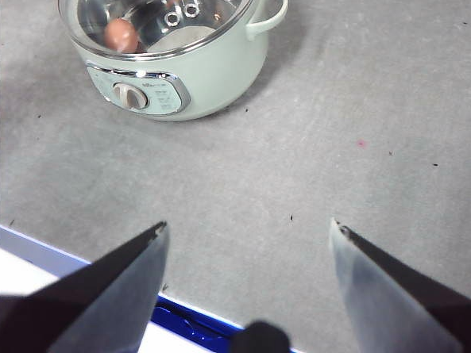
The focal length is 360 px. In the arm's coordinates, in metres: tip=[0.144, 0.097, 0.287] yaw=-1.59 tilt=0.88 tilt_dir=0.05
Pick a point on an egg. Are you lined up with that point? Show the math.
Egg: pixel (121, 35)
Where the gripper would land if it went straight down: (273, 314)
Error right in the picture ≈ -0.183 m
Error up in the picture ≈ 0.316 m
Picture right, in the arm's axes = (cos(yaw), sin(yaw)) = (cos(-1.59), sin(-1.59)) = (-0.019, -1.000)
Picture up, in the arm's axes = (-sin(yaw), cos(yaw)) = (1.000, -0.019)
Move = error right · picture right + error up · picture up = -0.183 · (-0.019, -1.000) + 0.316 · (1.000, -0.019) = (0.319, 0.177) m
New position = tip + move = (0.144, 0.097) + (0.319, 0.177) = (0.463, 0.274) m
Length of the move = √(0.319² + 0.177²) = 0.365 m
Lined up (within 0.02 m)? 0.365 ≥ 0.02, so no
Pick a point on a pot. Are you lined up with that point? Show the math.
Pot: pixel (193, 74)
Where the gripper would land if it went straight down: (273, 314)
Error right in the picture ≈ -0.081 m
Error up in the picture ≈ 0.233 m
Picture right, in the arm's axes = (cos(yaw), sin(yaw)) = (cos(-1.59), sin(-1.59)) = (-0.019, -1.000)
Picture up, in the arm's axes = (-sin(yaw), cos(yaw)) = (1.000, -0.019)
Move = error right · picture right + error up · picture up = -0.081 · (-0.019, -1.000) + 0.233 · (1.000, -0.019) = (0.235, 0.077) m
New position = tip + move = (0.144, 0.097) + (0.235, 0.077) = (0.379, 0.174) m
Length of the move = √(0.235² + 0.077²) = 0.247 m
Lined up (within 0.02 m)? 0.247 ≥ 0.02, so no
